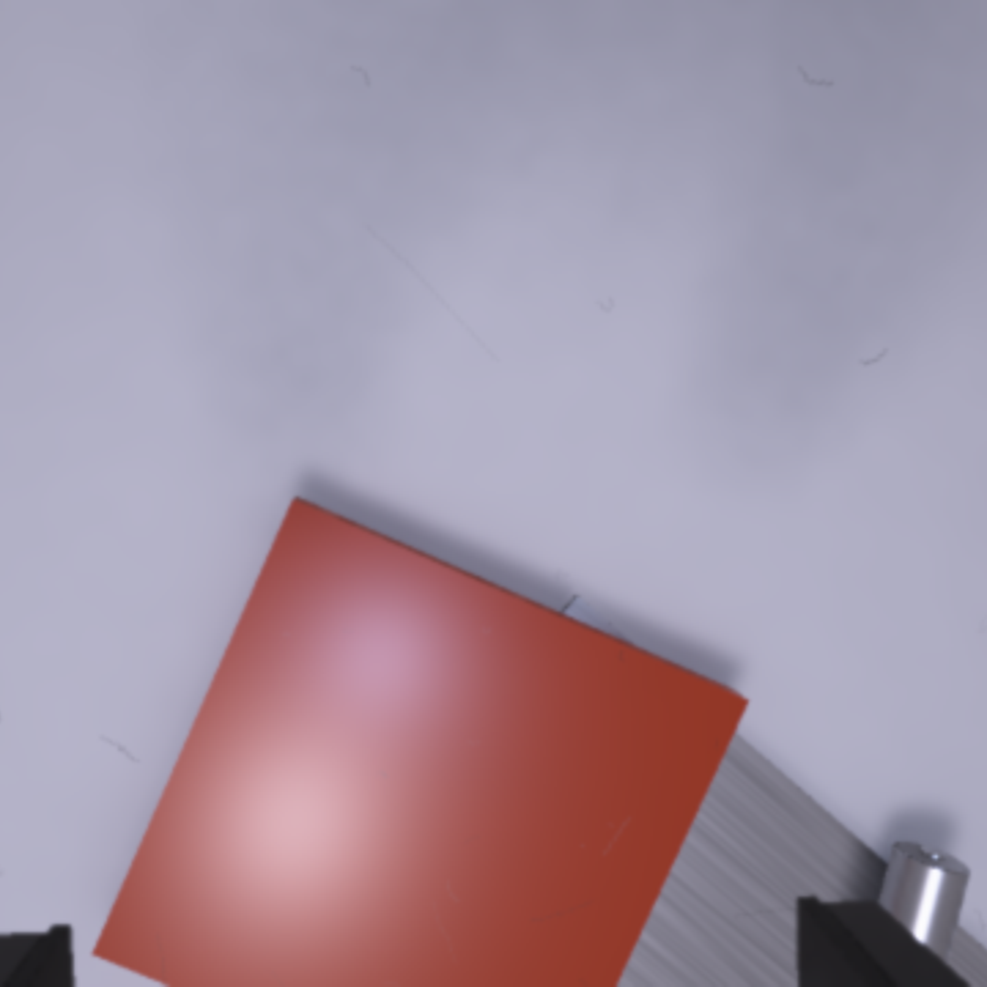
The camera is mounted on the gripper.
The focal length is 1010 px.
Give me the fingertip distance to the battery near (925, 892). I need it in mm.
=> 139 mm
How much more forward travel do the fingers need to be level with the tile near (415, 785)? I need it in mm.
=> 96 mm
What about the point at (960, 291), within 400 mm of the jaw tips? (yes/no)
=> Yes
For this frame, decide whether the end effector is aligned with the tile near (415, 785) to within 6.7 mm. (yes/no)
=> No
